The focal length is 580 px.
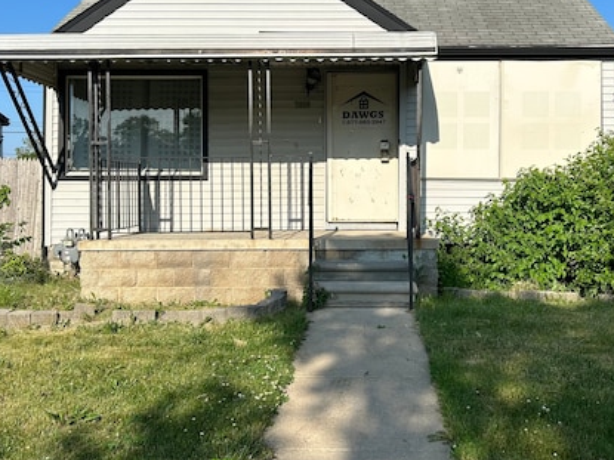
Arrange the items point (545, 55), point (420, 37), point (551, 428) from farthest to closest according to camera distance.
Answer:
point (545, 55) → point (420, 37) → point (551, 428)

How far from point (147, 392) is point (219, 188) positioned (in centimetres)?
482

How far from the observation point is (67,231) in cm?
850

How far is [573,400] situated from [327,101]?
564 centimetres

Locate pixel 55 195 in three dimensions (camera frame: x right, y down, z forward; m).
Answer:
(-3.58, -0.50, 8.57)

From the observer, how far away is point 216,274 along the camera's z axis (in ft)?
22.2

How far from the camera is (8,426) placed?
350 cm

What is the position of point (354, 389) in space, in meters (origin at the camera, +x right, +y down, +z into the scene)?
(0.33, 1.08, 4.03)

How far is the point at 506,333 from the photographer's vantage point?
5.11 meters

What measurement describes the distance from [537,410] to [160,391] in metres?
2.39

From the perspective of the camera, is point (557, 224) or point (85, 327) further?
point (557, 224)

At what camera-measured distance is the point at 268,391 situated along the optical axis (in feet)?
13.0

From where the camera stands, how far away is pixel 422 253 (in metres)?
6.63

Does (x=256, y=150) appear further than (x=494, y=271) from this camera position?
Yes

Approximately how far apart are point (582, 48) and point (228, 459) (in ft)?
25.0

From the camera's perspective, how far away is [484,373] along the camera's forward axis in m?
4.13

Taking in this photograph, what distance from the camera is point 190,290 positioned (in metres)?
6.81

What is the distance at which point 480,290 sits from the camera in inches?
265

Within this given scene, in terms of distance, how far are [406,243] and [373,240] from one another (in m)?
0.40

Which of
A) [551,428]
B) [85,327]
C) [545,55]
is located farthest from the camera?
[545,55]

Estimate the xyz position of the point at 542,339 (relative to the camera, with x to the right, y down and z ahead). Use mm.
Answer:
(2033, 941, 4953)

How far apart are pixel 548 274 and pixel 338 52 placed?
361cm

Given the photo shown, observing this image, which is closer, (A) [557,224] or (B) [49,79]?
(A) [557,224]
